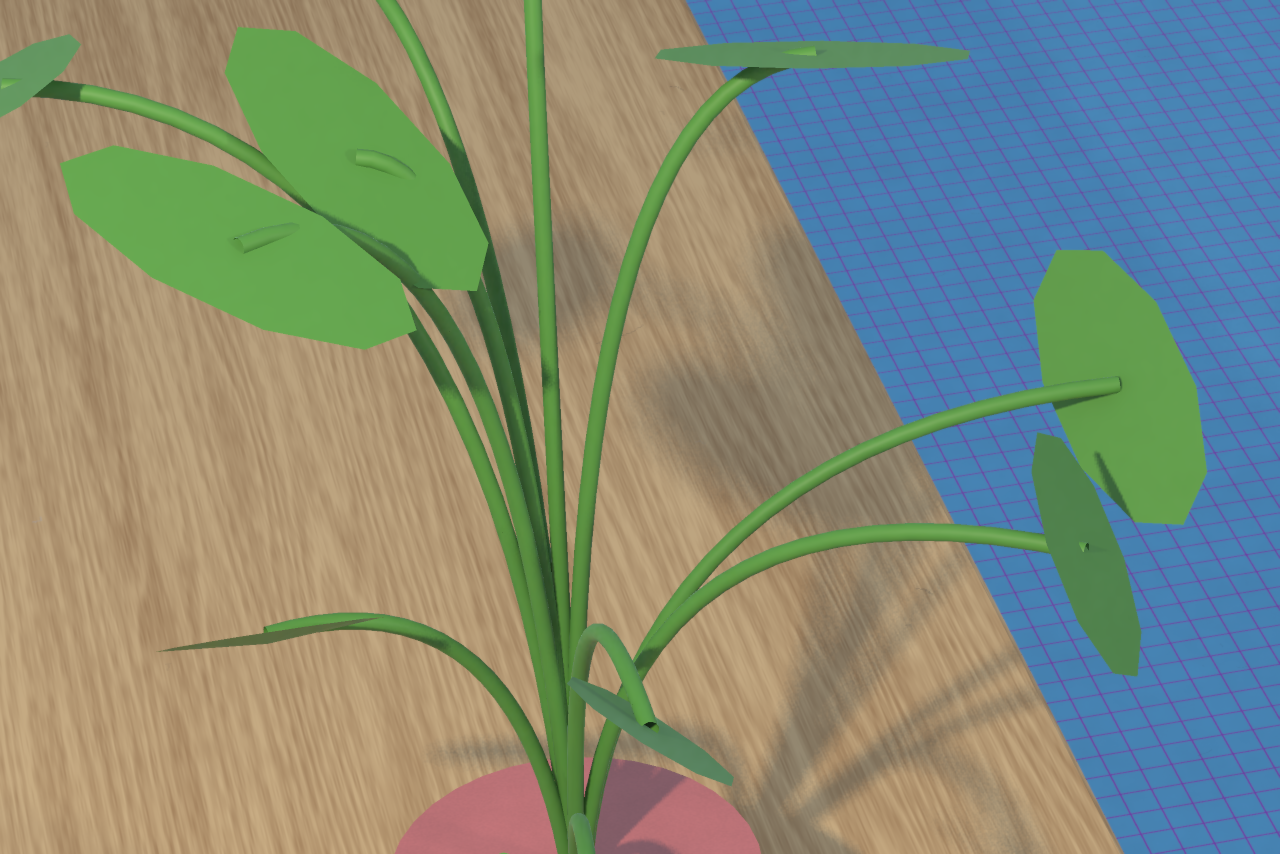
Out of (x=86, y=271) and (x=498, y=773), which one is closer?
(x=498, y=773)

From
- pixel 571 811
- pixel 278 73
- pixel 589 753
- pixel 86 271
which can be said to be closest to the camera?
pixel 278 73

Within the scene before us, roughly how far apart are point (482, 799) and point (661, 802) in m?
0.04

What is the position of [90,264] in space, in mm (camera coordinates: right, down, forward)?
(-184, -55, 1441)

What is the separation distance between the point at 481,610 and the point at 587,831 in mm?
307

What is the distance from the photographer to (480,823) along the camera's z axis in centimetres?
105.6

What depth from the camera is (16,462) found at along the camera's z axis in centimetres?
134.3

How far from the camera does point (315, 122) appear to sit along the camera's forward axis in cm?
93.1

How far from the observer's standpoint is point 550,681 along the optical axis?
100.1 cm

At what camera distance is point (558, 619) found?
997mm

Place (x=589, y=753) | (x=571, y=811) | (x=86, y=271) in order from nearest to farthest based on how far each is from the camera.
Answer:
(x=571, y=811) → (x=589, y=753) → (x=86, y=271)

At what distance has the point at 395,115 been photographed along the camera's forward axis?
937 mm

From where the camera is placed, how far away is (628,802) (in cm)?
106.1

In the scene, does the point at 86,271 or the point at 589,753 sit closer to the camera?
the point at 589,753

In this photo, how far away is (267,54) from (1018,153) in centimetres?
207.4

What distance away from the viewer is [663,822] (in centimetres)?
105.4

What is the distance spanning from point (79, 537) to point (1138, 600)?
1.32 metres

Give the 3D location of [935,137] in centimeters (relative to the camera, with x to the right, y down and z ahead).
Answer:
(20.7, -20.2, 300.1)

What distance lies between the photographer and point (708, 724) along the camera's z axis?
1220mm

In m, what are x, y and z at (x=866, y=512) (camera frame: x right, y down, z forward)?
(0.069, 0.026, 1.305)

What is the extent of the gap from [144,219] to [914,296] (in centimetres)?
197.0

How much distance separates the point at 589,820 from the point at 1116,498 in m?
0.15

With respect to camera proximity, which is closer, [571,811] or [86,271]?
[571,811]
